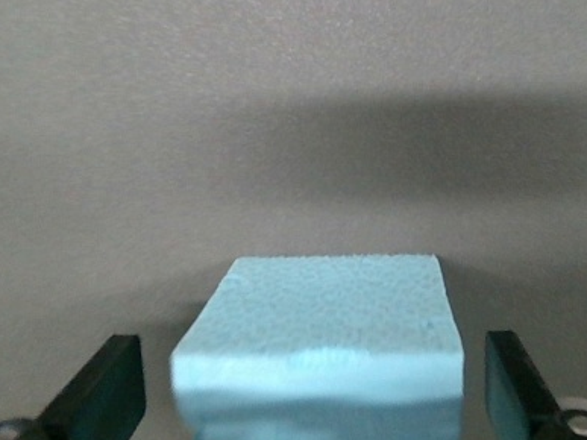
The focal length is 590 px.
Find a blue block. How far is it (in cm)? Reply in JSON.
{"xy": [316, 370], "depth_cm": 11.5}
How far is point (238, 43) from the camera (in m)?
0.16
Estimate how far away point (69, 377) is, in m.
0.18
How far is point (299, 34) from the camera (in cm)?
16.1
